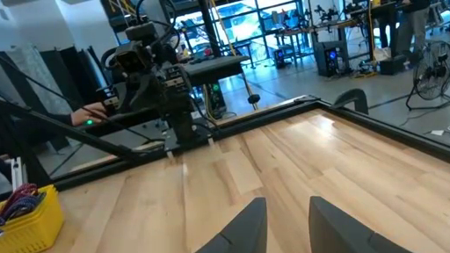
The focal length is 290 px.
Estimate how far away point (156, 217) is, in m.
0.467
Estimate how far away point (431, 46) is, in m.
2.753
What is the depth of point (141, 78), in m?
0.533
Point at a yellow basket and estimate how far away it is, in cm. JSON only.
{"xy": [31, 231], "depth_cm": 43.5}
